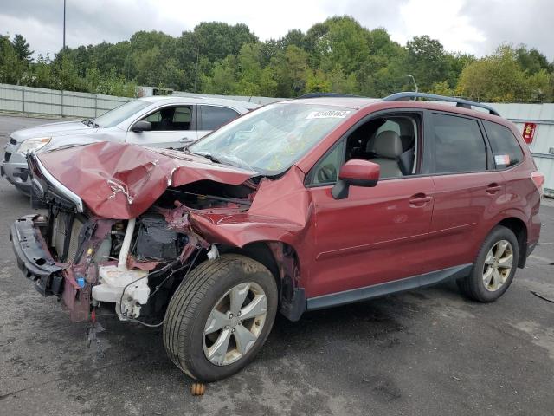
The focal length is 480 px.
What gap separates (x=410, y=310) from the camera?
441cm

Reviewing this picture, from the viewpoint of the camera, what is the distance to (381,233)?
3.52m

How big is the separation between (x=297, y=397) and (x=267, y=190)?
50.4 inches

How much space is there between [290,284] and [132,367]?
1125 millimetres

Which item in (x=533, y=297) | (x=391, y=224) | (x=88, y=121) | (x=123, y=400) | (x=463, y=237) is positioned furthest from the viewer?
(x=88, y=121)

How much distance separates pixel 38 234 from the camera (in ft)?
11.2

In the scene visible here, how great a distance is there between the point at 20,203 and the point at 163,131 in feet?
7.65

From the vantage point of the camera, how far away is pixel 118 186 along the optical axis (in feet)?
9.64

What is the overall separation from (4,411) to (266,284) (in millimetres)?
1561

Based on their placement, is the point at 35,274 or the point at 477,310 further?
the point at 477,310

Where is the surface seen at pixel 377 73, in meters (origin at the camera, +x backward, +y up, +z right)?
(-76.62, 21.37, 16.01)

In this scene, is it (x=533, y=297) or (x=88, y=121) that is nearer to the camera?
(x=533, y=297)

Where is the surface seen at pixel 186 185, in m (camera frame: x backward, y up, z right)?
(-3.10, 0.15, -0.58)

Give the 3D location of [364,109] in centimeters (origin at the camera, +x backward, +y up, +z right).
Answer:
(-359, 73, 65)

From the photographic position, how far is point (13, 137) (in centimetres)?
707

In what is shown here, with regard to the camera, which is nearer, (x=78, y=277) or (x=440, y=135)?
(x=78, y=277)

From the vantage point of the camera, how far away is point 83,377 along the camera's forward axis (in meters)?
2.91

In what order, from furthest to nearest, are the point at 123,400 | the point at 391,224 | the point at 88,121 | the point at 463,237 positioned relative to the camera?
the point at 88,121 → the point at 463,237 → the point at 391,224 → the point at 123,400

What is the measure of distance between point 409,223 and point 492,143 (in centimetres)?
151

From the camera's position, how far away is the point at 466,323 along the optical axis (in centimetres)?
422

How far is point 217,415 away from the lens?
2664mm

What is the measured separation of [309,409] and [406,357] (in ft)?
3.44

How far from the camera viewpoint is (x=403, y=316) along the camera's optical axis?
4246 mm
